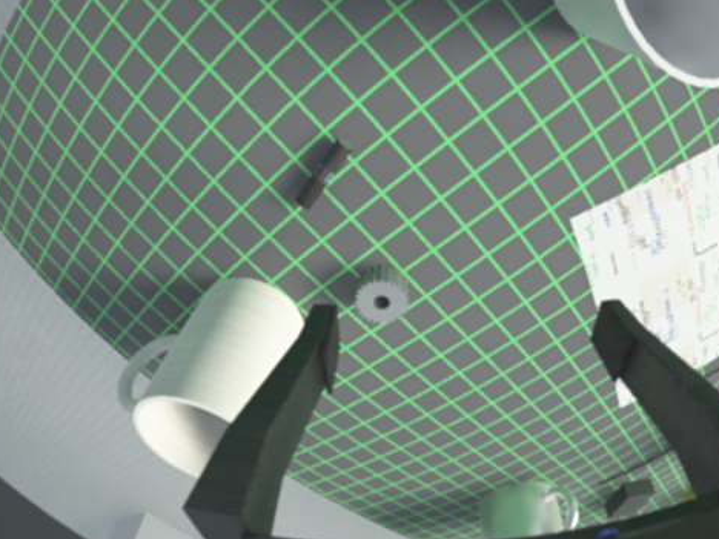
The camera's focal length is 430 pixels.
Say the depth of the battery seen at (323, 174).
22.6 cm
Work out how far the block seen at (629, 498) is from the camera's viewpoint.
37.7 cm
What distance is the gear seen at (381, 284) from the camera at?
24.9 cm
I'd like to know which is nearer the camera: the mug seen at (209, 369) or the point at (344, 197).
the mug seen at (209, 369)
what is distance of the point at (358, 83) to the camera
20.9 cm
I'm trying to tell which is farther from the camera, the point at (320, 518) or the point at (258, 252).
the point at (320, 518)
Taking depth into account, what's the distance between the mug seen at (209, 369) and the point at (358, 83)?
16.7 cm
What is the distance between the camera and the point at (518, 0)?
17.7 cm
